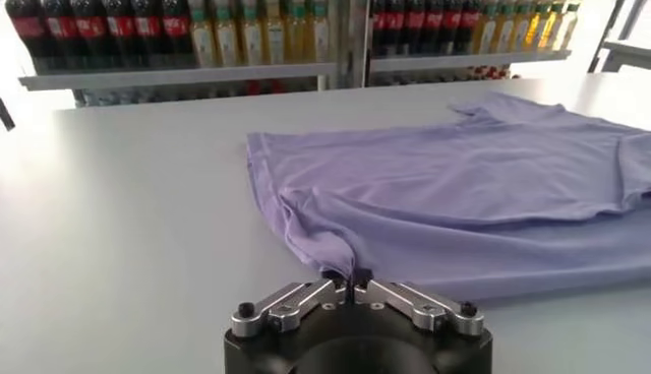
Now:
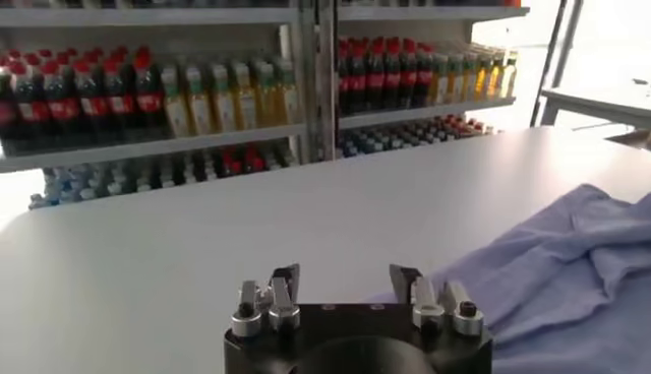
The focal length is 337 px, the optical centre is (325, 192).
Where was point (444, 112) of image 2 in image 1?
[487, 62]
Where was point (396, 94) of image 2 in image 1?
[436, 36]
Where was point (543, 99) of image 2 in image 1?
[605, 52]
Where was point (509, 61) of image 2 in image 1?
[569, 7]
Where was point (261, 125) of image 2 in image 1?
[289, 61]
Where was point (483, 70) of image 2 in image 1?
[538, 16]
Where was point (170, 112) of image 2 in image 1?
[196, 38]
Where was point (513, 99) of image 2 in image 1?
[567, 52]
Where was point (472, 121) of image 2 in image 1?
[517, 76]
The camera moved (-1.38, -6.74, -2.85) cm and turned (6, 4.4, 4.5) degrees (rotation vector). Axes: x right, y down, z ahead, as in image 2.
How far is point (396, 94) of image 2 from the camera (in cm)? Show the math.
Match in image 1: (436, 36)
Lens distortion: small
With the camera's turn undone = (436, 36) rotated by (-6, -4.4, -4.5) degrees = (394, 73)
Parallax in y = 73 - 94 = -21 px
Pixels from centre = 73 - 192 = -119 px
Depth = (focal length · move down - pixels from centre · move ahead) / parallax = (337 · (-6.74) - (-119) · (-2.85)) / (-21) = (-2271.38 - 339.15) / (-21) = -2610.53 / (-21) = 124.3 cm
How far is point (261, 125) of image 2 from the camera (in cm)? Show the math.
Match in image 1: (289, 61)
Lens distortion: small
With the camera's turn undone = (289, 61) rotated by (-6, -4.4, -4.5) degrees = (256, 103)
Parallax in y = 103 - 125 = -22 px
Pixels from centre = 103 - 192 = -89 px
Depth = (focal length · move down - pixels from centre · move ahead) / parallax = (337 · (-6.74) - (-89) · (-2.85)) / (-22) = (-2271.38 - 253.65) / (-22) = -2525.03 / (-22) = 114.8 cm
